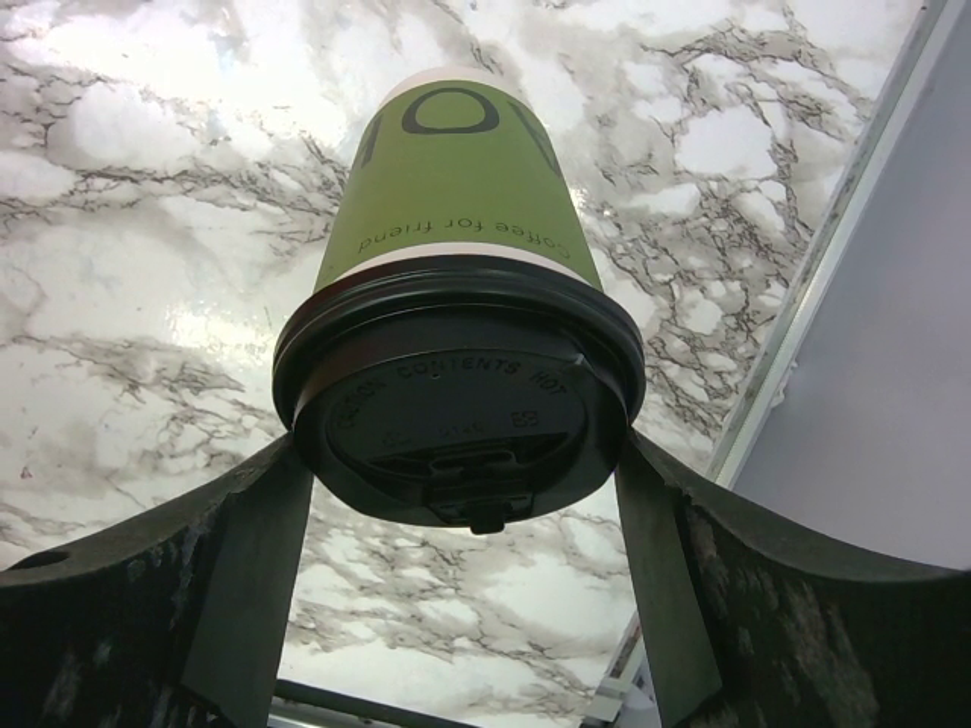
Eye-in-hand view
Do you know how wide the black lid at [457, 390] is?

The black lid at [457, 390]: about 80 millimetres.

What's the depth of the black lid at [457, 390] in this frame?

Its depth is about 120 millimetres.

